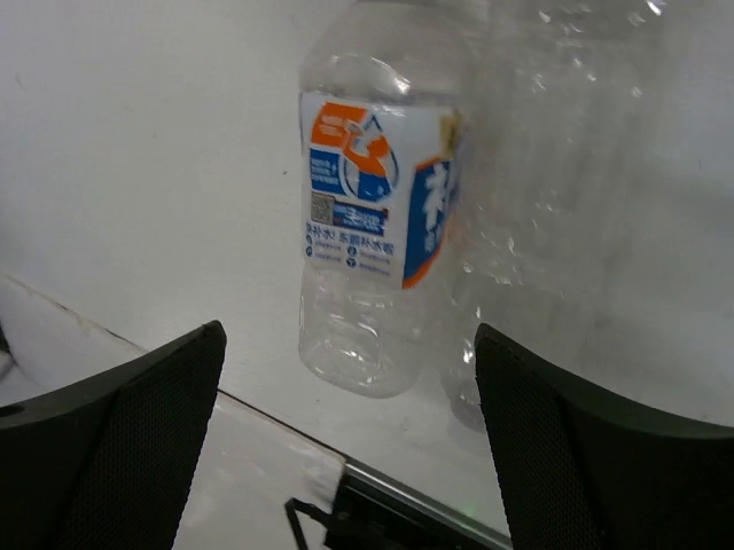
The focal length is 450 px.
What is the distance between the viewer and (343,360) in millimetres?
301

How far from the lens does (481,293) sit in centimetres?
23.7

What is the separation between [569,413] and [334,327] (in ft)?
0.721

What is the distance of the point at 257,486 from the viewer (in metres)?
0.409

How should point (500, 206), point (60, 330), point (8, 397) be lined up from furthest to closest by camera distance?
point (8, 397) → point (60, 330) → point (500, 206)

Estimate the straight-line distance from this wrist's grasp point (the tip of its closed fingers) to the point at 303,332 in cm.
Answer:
16.1

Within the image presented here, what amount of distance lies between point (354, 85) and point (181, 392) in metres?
0.165

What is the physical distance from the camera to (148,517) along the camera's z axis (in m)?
0.098

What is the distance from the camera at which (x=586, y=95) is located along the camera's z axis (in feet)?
0.590

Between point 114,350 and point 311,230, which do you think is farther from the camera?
point 114,350

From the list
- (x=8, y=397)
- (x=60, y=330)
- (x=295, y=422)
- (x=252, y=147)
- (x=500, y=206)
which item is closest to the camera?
(x=500, y=206)

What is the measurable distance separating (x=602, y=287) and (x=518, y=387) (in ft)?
0.433

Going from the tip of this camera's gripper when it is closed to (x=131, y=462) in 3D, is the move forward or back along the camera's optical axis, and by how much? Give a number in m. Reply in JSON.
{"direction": "back", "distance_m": 0.059}

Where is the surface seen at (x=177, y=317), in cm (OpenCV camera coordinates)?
(-15.1, 2.9, 35.6)

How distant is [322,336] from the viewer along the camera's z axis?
0.978 feet

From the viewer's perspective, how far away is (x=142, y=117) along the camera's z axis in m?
0.281

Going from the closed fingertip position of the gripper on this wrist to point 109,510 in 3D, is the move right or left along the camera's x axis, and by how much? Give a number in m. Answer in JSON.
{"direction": "left", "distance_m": 0.042}

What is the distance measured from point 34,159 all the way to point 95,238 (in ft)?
0.242

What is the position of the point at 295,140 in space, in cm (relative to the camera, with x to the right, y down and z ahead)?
(-3.9, -7.7, 24.3)

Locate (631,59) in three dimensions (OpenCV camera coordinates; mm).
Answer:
(100, -85, 168)

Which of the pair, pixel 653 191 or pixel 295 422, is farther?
pixel 295 422

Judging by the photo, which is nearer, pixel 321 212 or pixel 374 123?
pixel 374 123

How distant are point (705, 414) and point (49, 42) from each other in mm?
434

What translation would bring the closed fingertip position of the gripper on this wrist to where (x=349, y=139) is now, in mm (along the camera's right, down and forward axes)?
(0, -68, 12)

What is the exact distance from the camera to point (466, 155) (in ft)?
0.687

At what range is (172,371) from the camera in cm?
10.9
